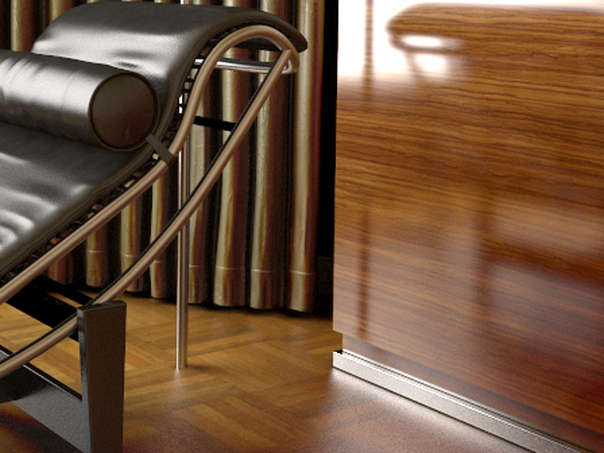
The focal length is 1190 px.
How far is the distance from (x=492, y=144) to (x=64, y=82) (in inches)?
31.5

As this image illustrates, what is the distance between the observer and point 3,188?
79.3 inches

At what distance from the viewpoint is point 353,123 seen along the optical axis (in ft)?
8.27

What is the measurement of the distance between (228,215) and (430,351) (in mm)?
802

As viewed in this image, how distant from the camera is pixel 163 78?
193cm

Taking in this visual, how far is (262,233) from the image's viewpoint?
3018 millimetres

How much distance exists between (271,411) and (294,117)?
85 cm

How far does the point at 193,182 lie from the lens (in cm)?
306

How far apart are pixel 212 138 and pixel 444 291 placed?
0.91 meters

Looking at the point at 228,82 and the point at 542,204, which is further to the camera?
the point at 228,82

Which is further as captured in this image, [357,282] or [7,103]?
[357,282]

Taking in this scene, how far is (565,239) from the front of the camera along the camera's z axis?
6.90 ft

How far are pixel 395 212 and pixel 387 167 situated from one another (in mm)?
92

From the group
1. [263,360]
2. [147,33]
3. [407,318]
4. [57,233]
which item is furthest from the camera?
[263,360]

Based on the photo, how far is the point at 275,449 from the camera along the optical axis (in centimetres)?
224

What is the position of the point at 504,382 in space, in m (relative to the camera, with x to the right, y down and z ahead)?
(0.37, 0.28, 2.27)

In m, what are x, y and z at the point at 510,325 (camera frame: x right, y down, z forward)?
(0.38, 0.18, 2.24)

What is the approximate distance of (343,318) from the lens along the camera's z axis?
8.62 ft

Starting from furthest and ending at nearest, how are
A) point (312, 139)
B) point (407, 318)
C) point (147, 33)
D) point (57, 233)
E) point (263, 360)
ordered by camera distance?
point (312, 139) → point (263, 360) → point (407, 318) → point (147, 33) → point (57, 233)

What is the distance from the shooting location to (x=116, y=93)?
186 cm

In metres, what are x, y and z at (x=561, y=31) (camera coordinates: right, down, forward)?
(0.45, -0.34, 2.05)

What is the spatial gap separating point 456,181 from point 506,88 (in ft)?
0.74

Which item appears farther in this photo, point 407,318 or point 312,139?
point 312,139
